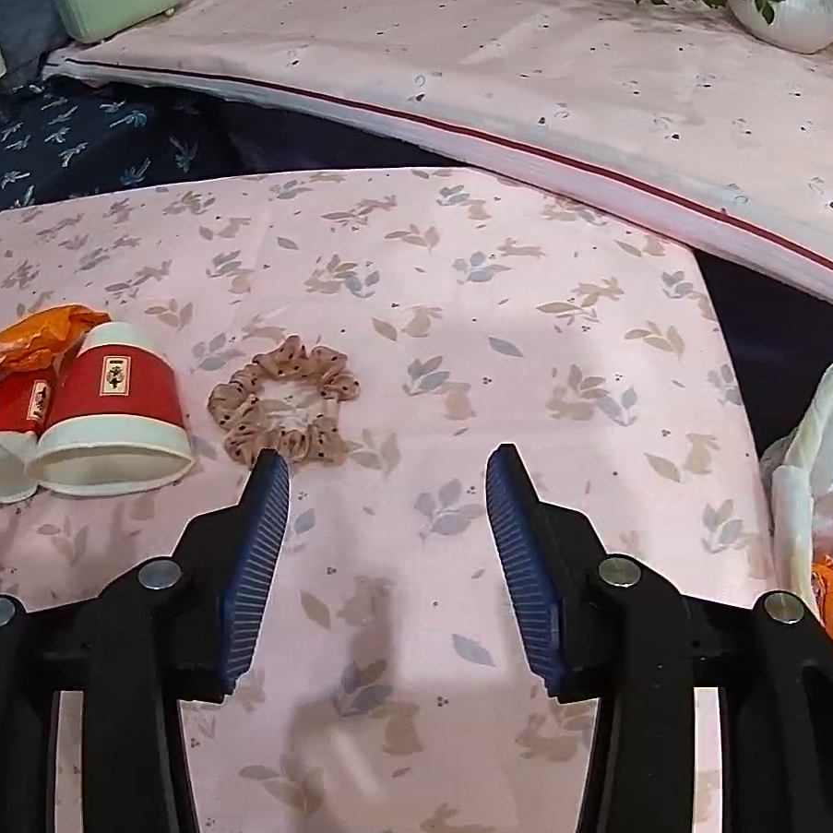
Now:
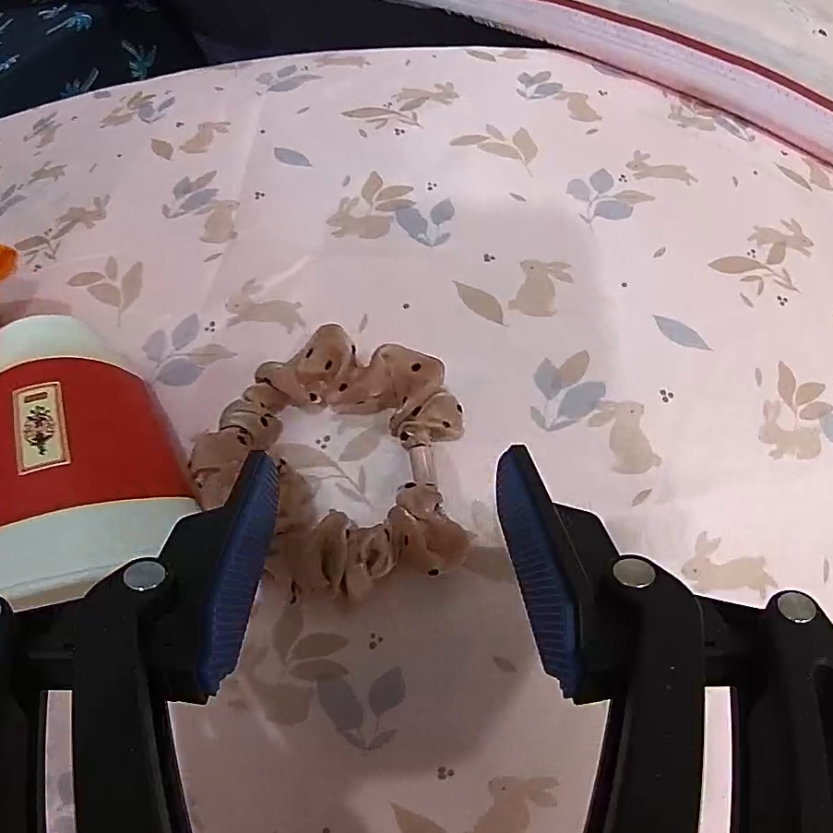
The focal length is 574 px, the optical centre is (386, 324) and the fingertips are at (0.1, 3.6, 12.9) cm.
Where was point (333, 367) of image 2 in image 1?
[292, 357]
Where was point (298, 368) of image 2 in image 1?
[274, 357]
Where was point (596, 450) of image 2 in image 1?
[435, 406]
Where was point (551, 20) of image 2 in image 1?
[468, 147]
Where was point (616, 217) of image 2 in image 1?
[481, 280]
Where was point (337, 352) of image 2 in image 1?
[294, 349]
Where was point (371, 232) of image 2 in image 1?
[329, 289]
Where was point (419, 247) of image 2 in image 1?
[355, 298]
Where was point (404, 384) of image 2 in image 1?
[326, 366]
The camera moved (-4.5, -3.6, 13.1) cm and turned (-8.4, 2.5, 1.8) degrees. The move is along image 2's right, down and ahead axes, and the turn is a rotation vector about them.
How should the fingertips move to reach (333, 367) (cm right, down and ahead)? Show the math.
Match in image 1: (292, 357)
Lens distortion: small
With the camera's turn undone = (292, 357) rotated by (8.4, -2.5, -1.8) degrees = (266, 276)
Disparity in y = 276 − 367 = -91 px
Pixels from centre = 276 − 324 = -48 px
Depth = (focal length × move down − pixels from centre × move ahead) ÷ disparity = (574 × (-3.6) − (-48) × 13.1) ÷ (-91) = (-2066.4 − (-628.8)) ÷ (-91) = -1437.6 ÷ (-91) = 15.8 cm
Right of the camera = (x − centre x) × depth ÷ focal length = (333 − 386) × 15.8 ÷ 574 = -1.5 cm
Down from the camera = (y − centre y) × depth ÷ focal length = (367 − 324) × 15.8 ÷ 574 = 1.2 cm
Offset = (right, down, depth) − fingertips = (-1.5, 1.2, 15.8) − (0.1, 3.6, 12.9) = (-1.6, -2.4, 2.9) cm
Between the fingers? no
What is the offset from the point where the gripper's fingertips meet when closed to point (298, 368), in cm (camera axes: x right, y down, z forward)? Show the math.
Match in image 1: (274, 357)
Lens distortion: small
With the camera's turn undone = (274, 357) rotated by (8.4, -2.5, -1.8) degrees = (247, 277)
Disparity in y = 277 − 368 = -91 px
Pixels from centre = 277 − 324 = -47 px
Depth = (focal length × move down − pixels from centre × move ahead) ÷ disparity = (574 × (-3.6) − (-47) × 13.1) ÷ (-91) = (-2066.4 − (-615.7)) ÷ (-91) = -1450.7 ÷ (-91) = 15.9 cm
Right of the camera = (x − centre x) × depth ÷ focal length = (298 − 386) × 15.9 ÷ 574 = -2.4 cm
Down from the camera = (y − centre y) × depth ÷ focal length = (368 − 324) × 15.9 ÷ 574 = 1.2 cm
Offset = (right, down, depth) − fingertips = (-2.4, 1.2, 15.9) − (0.1, 3.6, 12.9) = (-2.5, -2.4, 3.0) cm
Between the fingers? no
